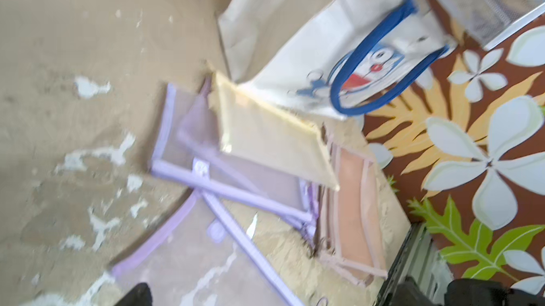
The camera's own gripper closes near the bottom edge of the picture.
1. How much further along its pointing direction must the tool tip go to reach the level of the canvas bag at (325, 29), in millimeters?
Close to 301 mm.
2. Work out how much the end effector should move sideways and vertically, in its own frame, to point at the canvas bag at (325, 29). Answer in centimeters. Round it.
It's 6 cm to the right and 6 cm up.
